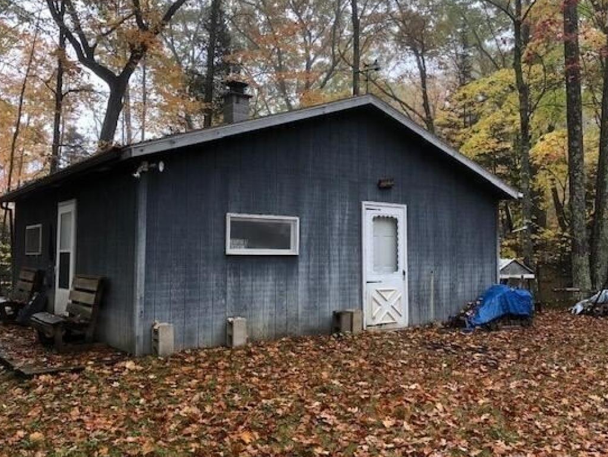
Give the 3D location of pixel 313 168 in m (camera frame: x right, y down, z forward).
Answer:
(0.16, -0.96, 8.42)

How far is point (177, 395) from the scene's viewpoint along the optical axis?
5204 mm

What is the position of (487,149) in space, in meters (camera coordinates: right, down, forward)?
(6.25, -2.71, 17.98)

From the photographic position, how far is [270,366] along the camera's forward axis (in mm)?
6367

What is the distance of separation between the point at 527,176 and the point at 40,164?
20248 millimetres

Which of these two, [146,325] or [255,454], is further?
[146,325]

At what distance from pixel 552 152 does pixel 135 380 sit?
561 inches

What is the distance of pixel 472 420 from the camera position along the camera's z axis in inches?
188

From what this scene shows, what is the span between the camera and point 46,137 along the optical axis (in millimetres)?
22168

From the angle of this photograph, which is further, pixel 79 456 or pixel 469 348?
pixel 469 348

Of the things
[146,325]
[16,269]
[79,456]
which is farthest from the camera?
[16,269]

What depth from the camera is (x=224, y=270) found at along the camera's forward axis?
24.1ft

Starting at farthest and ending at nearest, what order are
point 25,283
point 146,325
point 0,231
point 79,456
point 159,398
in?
point 0,231, point 25,283, point 146,325, point 159,398, point 79,456

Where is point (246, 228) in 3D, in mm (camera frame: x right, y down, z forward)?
(-837, 4, 7655)

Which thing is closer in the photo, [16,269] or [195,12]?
[16,269]

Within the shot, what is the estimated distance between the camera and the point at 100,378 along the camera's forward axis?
5745 mm

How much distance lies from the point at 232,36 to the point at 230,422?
19.7 meters

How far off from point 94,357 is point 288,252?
3070 mm

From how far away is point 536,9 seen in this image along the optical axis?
15.6m

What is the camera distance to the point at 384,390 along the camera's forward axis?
558cm

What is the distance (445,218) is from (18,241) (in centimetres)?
972

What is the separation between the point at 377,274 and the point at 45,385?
18.0 feet

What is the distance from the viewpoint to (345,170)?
882cm
